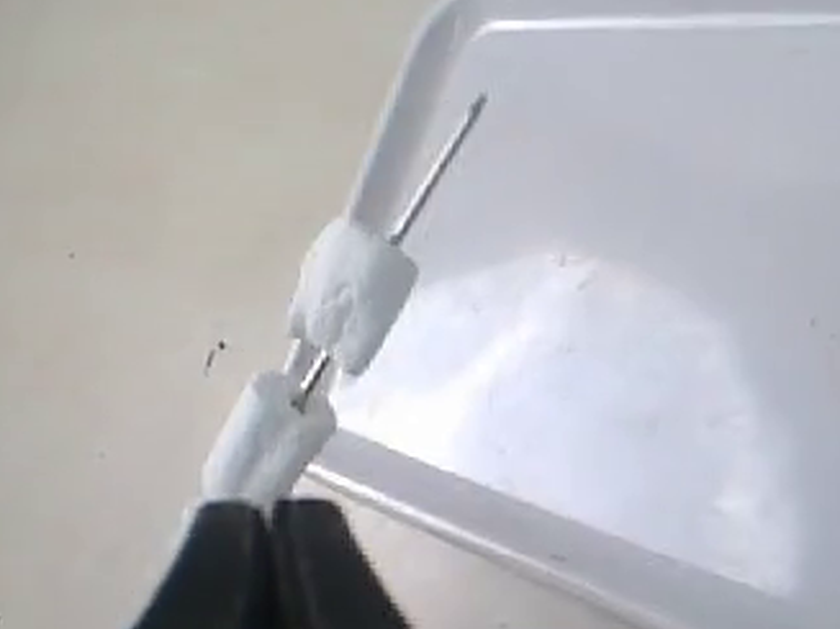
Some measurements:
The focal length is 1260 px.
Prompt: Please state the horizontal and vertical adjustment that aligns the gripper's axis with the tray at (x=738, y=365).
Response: 12.6 cm right / 7.4 cm down

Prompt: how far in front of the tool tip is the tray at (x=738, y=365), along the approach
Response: 20.4 cm

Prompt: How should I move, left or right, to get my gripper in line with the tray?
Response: Right

